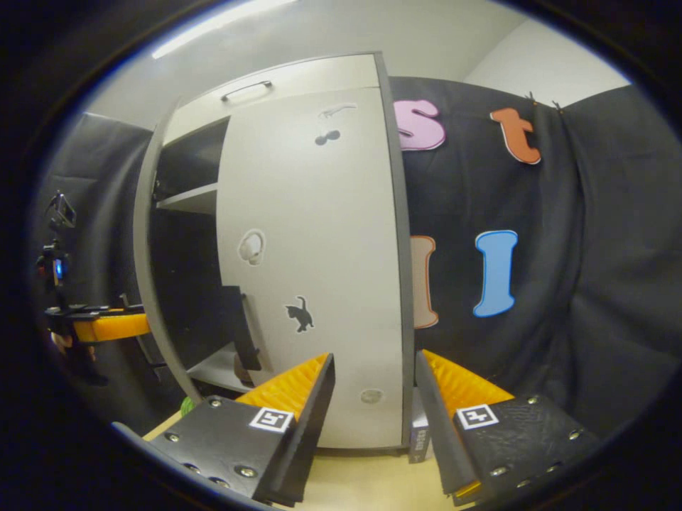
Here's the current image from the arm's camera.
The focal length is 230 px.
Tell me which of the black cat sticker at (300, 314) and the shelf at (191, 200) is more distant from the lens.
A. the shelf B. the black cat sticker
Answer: A
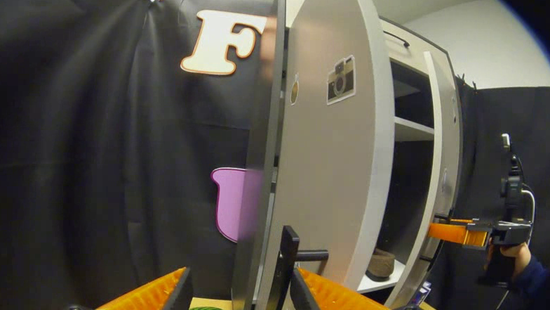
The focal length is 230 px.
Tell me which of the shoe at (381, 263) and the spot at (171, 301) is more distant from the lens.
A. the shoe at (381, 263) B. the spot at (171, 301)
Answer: A
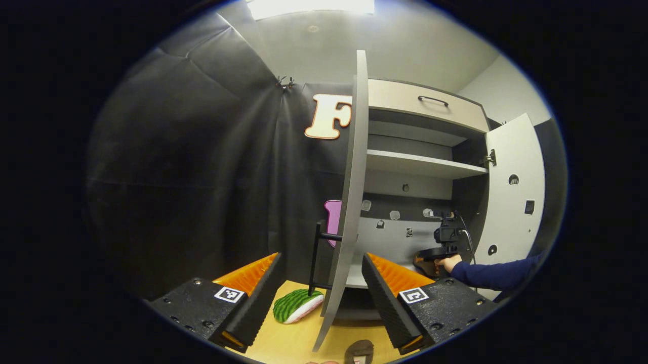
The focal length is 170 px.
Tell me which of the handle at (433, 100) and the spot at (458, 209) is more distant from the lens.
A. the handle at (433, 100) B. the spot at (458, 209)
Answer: B
